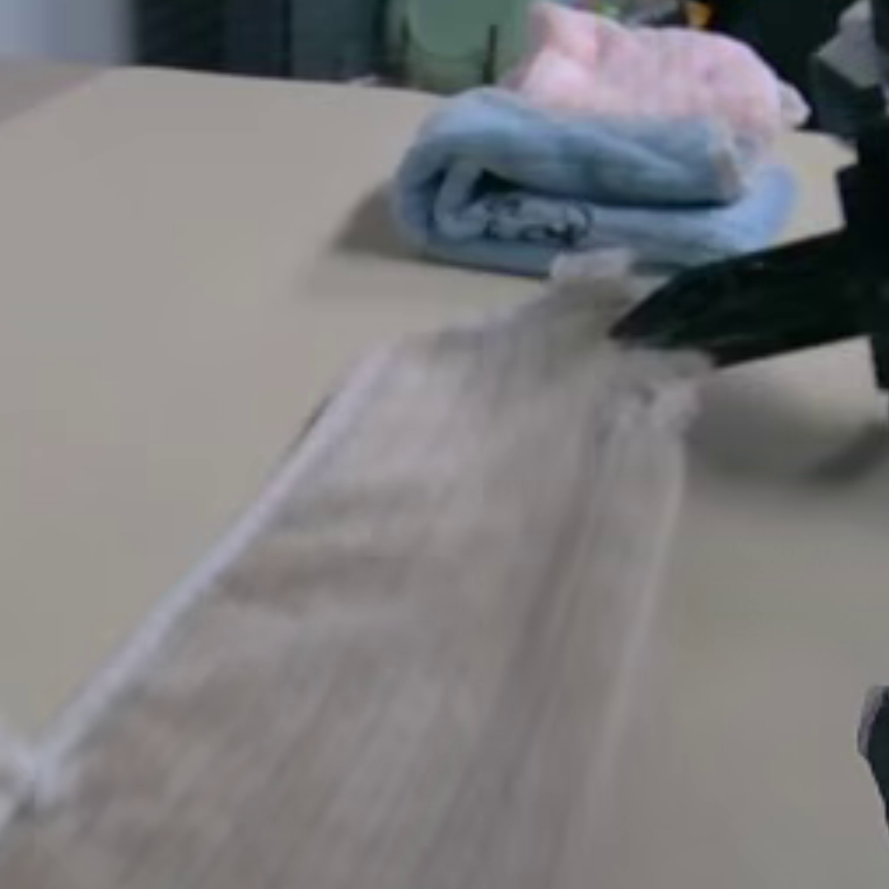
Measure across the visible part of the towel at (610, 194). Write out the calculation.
True size ≈ 15.4 cm
Opposite edges: (400, 167), (785, 218)
Apparent size = √((785 - 400)² + (218 - 167)²) = 388 px
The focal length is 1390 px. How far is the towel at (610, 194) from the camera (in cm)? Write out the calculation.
Depth = focal length · true size / apparent size = 1390 · 15.4 / 388 = 55.2 cm
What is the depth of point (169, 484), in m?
0.39
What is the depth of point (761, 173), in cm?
56.8
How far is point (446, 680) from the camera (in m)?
0.30
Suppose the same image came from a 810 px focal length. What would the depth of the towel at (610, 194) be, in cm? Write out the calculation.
Depth = focal length · true size / apparent size = 810 · 15.4 / 388 = 32.1 cm
